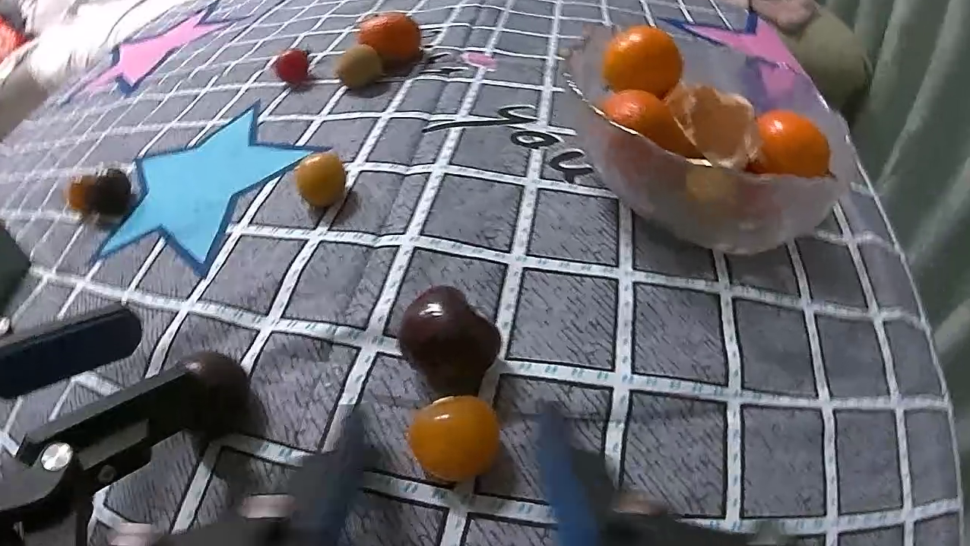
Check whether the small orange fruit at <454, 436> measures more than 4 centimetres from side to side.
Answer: No
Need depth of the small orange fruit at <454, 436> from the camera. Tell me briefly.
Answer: The distance from the camera to the small orange fruit at <454, 436> is 11.0 centimetres.
